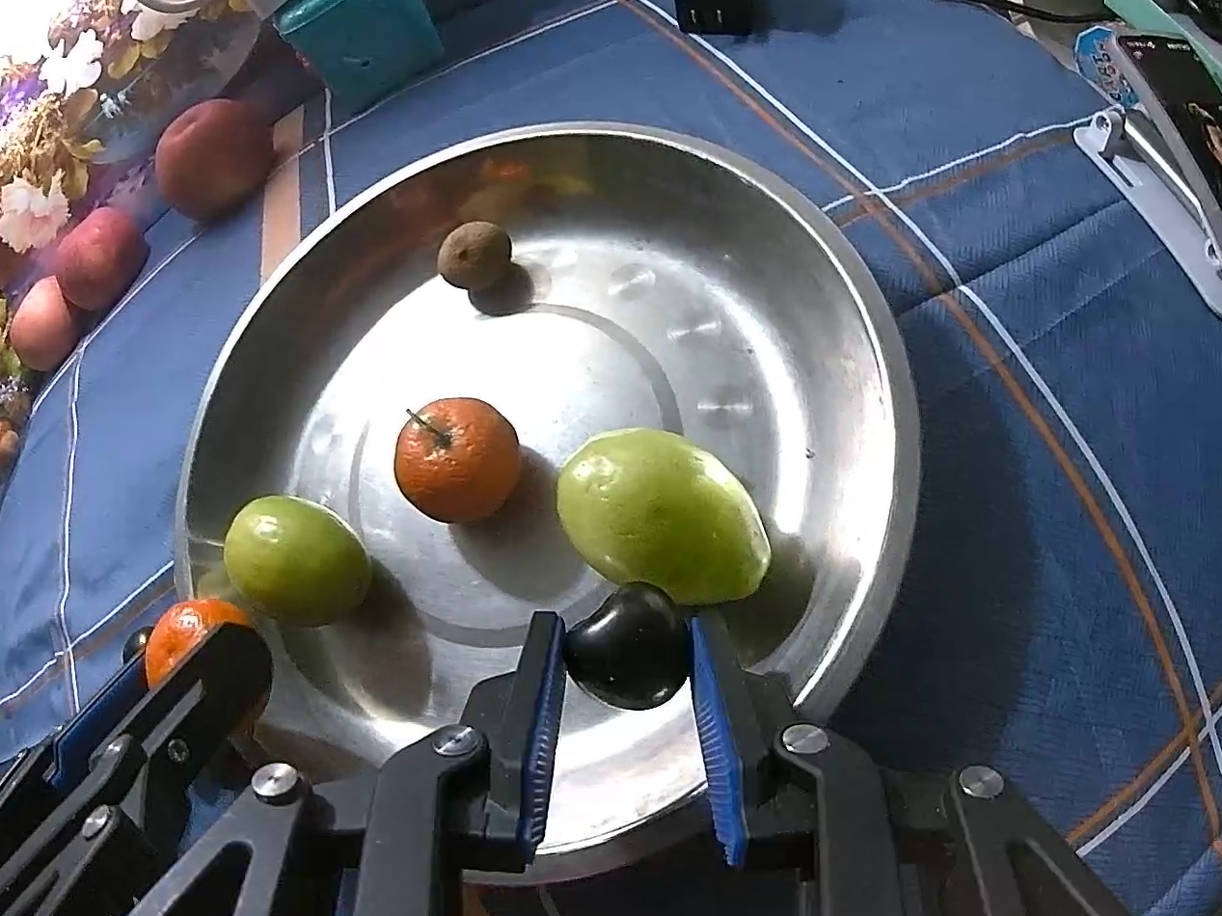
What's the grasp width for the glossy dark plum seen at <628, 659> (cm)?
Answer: about 2.6 cm
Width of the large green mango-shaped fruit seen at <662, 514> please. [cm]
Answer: about 3.7 cm
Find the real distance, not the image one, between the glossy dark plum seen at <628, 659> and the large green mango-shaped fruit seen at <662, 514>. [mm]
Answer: about 33 mm
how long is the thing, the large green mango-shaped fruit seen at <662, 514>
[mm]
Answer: about 54 mm
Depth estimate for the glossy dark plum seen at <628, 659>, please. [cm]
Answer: about 11.2 cm
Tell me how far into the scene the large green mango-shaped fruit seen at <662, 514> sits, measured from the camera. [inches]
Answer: about 5.1 in
